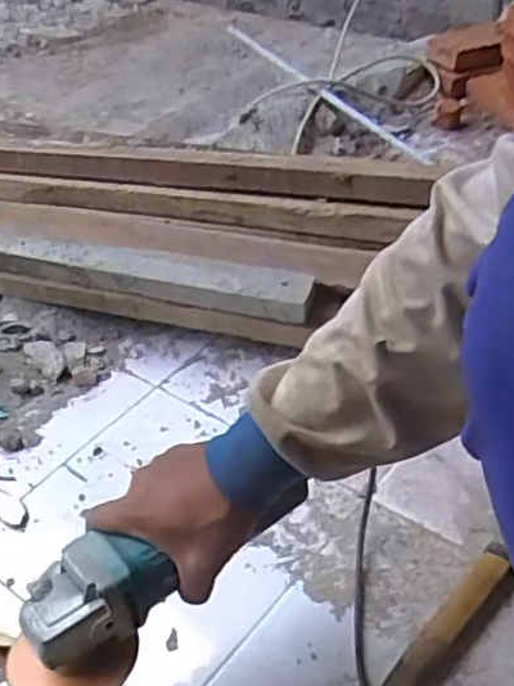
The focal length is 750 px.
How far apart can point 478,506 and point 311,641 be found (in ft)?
0.735

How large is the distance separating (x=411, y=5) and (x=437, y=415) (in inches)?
95.49

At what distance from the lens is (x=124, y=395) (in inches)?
35.34

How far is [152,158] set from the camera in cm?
101.9

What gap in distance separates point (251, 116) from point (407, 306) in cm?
90.2

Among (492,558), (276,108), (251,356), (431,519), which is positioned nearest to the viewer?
(492,558)

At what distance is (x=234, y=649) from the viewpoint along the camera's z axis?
0.638 metres

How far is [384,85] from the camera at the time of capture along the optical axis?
4.698ft

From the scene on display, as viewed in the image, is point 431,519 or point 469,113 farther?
point 469,113

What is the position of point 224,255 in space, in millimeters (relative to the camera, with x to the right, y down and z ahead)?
(-40, -105, 916)

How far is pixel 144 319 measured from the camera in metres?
0.948

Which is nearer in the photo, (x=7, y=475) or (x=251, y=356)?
(x=7, y=475)

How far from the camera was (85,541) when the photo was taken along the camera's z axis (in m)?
0.514

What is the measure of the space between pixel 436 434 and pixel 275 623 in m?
0.275

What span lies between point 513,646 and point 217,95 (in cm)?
133.6

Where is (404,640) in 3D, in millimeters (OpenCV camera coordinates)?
(129, 260, 638)

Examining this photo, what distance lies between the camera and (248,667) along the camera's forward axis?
62.4cm

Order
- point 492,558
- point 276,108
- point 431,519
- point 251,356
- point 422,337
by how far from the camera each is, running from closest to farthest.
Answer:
point 422,337
point 492,558
point 431,519
point 251,356
point 276,108

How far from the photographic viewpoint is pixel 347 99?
1.384 meters

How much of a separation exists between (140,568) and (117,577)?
19 mm

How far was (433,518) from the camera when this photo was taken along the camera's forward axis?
0.739m

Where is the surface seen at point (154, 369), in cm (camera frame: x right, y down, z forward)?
(-12.8, 3.3, 93.1)

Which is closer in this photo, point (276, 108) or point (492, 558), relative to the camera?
point (492, 558)
